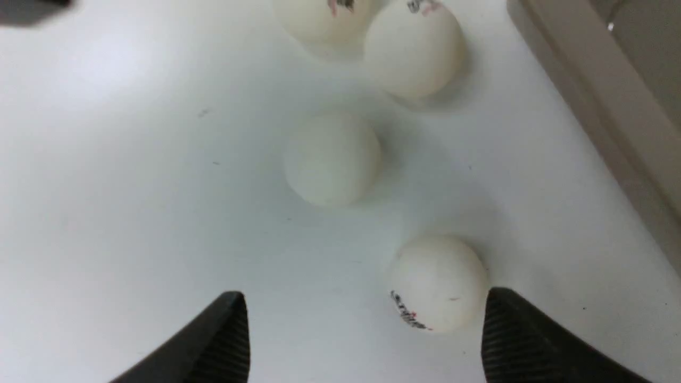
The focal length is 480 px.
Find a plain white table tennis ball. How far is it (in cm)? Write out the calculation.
Location: (438, 282)
Edges: (412, 240), (461, 325)
Span in pixels = √((461 - 412)² + (325 - 240)²) = 98 px
Real span ≈ 4.2 cm
Distance from the camera = focal length · real span / span in pixels = 480 · 4.2 / 98 = 20.6 cm
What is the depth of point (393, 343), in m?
0.24
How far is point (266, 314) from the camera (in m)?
0.24
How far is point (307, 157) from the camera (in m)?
0.22
